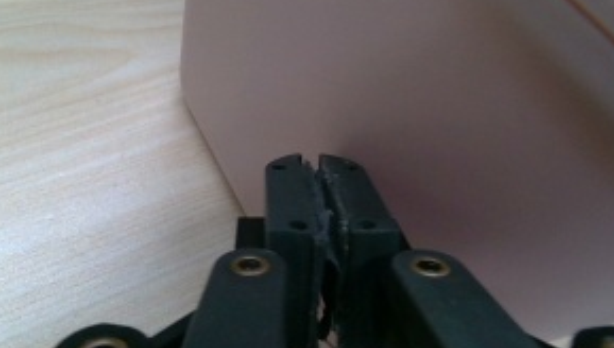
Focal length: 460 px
The 3D distance between point (126, 92) and point (517, 196) comes to 16 cm.
The distance from the camera to point (432, 276) is 7 cm.
The difference in camera distance, point (126, 92) minus point (370, 168), is 9 cm.
The range from the camera to point (555, 262) is 8 cm.
The nearer to the camera, of point (517, 196) and point (147, 11), is point (517, 196).
